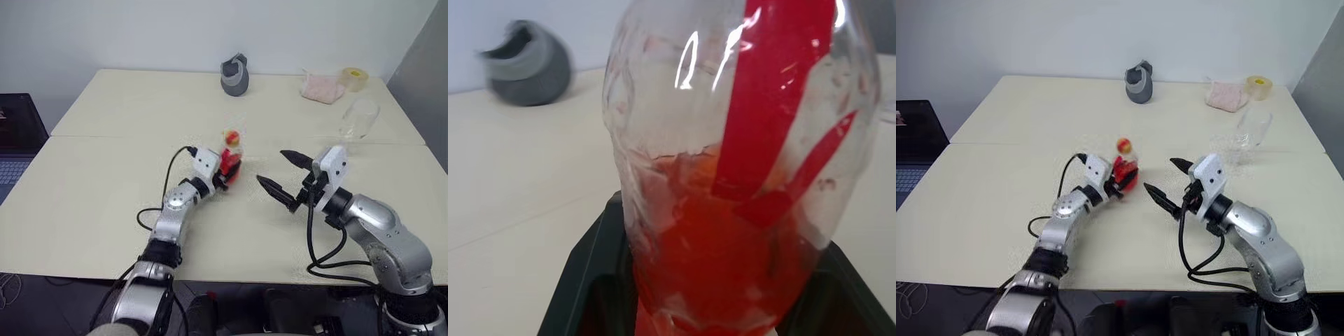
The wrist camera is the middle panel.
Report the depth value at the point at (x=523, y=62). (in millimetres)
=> about 325 mm
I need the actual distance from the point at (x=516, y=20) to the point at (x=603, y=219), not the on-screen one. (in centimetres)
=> about 46.6 cm
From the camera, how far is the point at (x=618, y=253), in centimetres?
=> about 6.2 cm
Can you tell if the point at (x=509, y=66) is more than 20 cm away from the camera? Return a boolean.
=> true
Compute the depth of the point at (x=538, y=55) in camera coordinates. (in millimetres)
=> about 329 mm
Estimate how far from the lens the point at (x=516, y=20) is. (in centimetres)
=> about 40.7 cm
